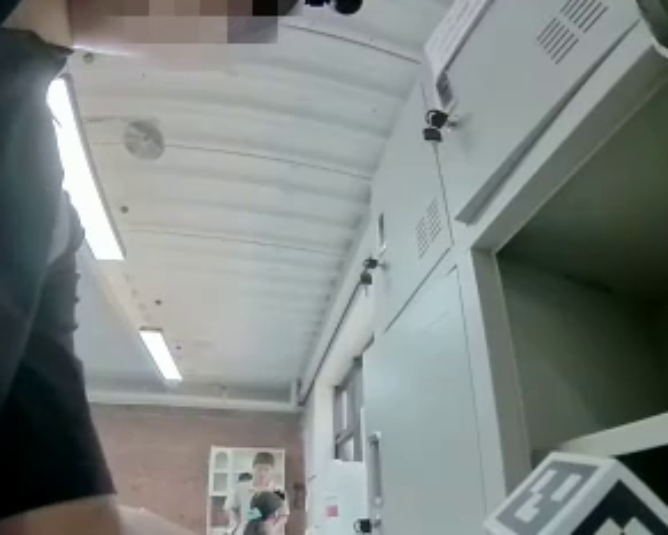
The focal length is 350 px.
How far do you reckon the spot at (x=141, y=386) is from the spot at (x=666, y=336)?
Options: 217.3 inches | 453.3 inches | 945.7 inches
217.3 inches
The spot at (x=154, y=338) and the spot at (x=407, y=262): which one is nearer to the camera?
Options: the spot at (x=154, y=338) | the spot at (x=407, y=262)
the spot at (x=407, y=262)
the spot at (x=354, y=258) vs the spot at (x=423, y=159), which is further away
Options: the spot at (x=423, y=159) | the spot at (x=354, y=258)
the spot at (x=354, y=258)
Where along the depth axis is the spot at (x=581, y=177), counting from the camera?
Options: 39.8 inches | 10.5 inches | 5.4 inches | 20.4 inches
10.5 inches
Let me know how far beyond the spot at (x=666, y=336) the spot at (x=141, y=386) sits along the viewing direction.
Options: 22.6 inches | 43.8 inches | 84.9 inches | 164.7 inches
164.7 inches
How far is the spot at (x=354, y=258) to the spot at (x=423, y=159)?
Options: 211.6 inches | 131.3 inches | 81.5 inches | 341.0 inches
81.5 inches
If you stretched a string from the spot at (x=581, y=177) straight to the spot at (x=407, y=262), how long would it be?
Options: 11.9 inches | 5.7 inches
11.9 inches
